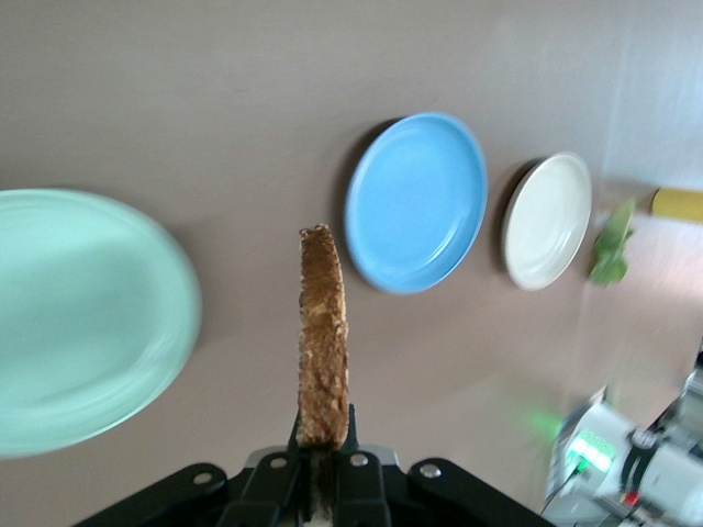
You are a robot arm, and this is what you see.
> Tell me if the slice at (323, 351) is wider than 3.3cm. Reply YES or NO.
NO.
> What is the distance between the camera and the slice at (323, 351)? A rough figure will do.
11cm.
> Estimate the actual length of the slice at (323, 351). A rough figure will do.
7cm.
